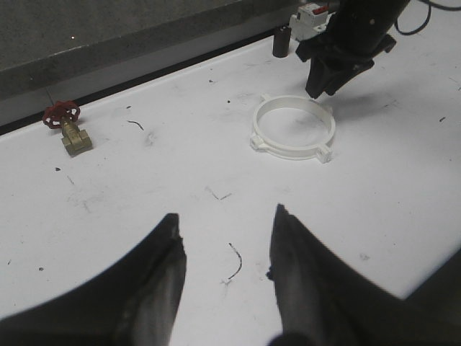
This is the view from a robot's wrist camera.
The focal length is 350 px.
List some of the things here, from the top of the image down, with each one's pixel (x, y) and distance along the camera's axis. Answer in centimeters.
black cylinder: [282, 34]; 63.3 cm
brass valve: [63, 115]; 50.5 cm
white plastic ring: [323, 151]; 47.8 cm

